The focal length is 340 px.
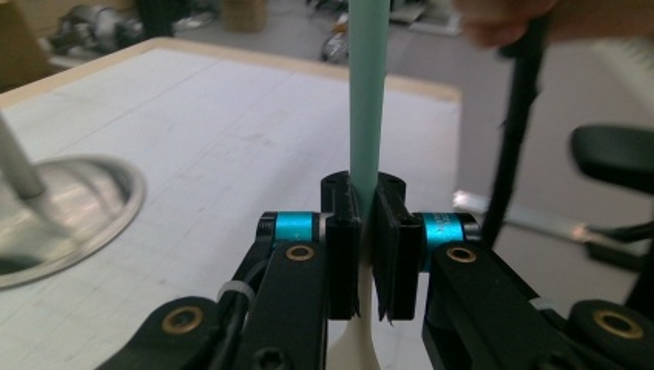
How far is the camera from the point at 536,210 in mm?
1277

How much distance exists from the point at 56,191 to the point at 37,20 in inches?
107.40

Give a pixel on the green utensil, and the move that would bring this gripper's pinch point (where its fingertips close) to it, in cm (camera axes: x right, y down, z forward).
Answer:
(367,85), offset (0.0, -3.1, -3.5)

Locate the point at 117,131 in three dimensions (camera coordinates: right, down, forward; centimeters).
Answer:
(-22.6, -5.8, 35.9)

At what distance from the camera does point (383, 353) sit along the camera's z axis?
0.191 metres

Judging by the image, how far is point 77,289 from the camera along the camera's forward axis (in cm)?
21.4

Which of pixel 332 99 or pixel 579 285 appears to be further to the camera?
pixel 579 285

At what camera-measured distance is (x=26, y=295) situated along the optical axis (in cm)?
20.9

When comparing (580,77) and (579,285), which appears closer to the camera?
(579,285)

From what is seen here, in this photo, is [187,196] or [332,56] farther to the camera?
[332,56]

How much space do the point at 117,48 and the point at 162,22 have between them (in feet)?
2.041

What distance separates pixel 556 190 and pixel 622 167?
4.211ft

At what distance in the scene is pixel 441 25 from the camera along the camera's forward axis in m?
3.194

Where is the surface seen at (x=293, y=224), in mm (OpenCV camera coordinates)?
(-8, 10, 83)

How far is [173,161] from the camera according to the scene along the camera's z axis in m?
0.324

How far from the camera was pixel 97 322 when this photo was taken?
197 mm

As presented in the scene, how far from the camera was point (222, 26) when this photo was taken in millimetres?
2891

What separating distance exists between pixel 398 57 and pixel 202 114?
2.330 meters
